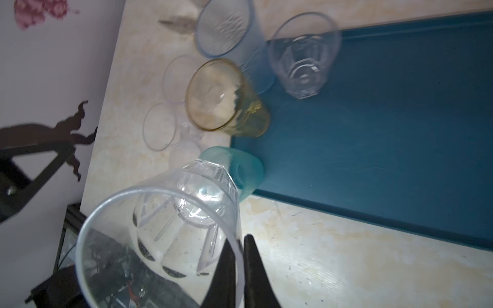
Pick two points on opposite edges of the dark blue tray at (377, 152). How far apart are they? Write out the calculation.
Physical size ≈ 28.0 cm
Edge pixels: (362, 28), (362, 220)
Size in pixels = 220 − 28 = 192 px
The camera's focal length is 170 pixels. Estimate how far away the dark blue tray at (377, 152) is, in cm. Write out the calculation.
Distance from the camera = focal length × physical size ÷ size in pixels = 170 × 28.0 ÷ 192 = 24.8 cm
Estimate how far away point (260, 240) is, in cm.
31.1
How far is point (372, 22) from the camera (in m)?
0.27
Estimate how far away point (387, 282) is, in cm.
23.9
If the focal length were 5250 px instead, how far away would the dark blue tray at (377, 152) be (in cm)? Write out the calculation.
Distance from the camera = focal length × physical size ÷ size in pixels = 5250 × 28.0 ÷ 192 = 765.6 cm
